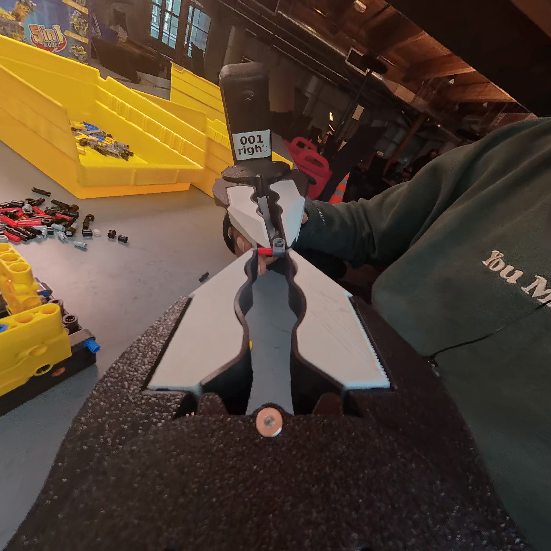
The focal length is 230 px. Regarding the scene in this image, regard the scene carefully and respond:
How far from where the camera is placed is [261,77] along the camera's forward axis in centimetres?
20.0

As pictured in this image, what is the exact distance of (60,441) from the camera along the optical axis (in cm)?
12.7

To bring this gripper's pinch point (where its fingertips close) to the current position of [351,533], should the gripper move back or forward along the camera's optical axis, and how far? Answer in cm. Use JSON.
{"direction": "back", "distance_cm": 11.5}

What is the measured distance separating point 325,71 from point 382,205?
5986 mm

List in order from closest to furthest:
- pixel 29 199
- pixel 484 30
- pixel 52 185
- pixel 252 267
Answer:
1. pixel 252 267
2. pixel 29 199
3. pixel 52 185
4. pixel 484 30

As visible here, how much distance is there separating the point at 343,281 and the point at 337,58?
6093 millimetres

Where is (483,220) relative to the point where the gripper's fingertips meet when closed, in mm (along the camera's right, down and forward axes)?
(210, -41, 80)

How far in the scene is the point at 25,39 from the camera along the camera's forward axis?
1.379 feet

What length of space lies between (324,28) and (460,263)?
6523mm

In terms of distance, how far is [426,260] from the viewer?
26.1cm

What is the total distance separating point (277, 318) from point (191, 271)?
0.382 feet

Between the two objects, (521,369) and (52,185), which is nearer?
(521,369)

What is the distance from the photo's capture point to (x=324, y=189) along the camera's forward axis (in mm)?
1272

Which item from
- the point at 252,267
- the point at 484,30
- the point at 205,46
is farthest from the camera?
the point at 205,46

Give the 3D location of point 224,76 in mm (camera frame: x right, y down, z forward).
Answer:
(-44, -170, 197)

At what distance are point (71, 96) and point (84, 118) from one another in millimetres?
38

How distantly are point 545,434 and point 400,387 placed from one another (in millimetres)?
165

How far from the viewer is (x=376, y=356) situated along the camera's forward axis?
0.07m

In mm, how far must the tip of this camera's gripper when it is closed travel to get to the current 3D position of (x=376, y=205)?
311

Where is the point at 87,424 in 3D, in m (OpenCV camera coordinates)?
(-0.045, 0.035, 0.055)

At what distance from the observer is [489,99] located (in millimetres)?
4226

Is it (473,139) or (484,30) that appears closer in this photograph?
(484,30)

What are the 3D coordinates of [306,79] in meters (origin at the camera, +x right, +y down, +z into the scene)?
(0.632, -4.046, 4.782)

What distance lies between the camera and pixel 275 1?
395.8cm

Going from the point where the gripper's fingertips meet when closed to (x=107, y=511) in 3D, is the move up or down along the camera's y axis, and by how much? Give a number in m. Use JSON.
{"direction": "down", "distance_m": 0.055}

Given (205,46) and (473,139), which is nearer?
(205,46)

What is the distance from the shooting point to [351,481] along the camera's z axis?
4.4cm
